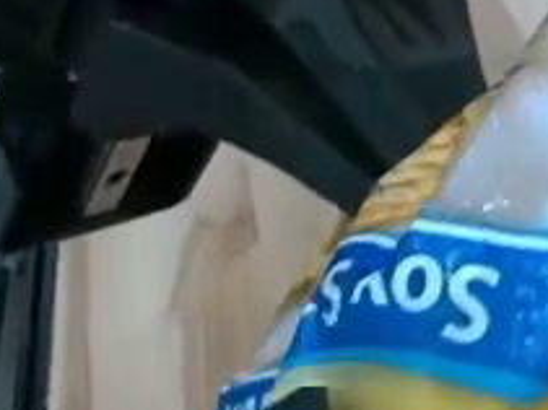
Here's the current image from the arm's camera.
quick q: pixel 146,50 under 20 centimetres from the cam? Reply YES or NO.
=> YES
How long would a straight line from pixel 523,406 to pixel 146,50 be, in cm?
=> 8.9 centimetres
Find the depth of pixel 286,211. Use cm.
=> 23.3 centimetres
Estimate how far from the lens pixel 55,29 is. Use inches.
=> 6.3 inches
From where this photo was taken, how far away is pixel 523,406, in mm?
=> 86 millimetres
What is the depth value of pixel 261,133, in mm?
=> 145 millimetres
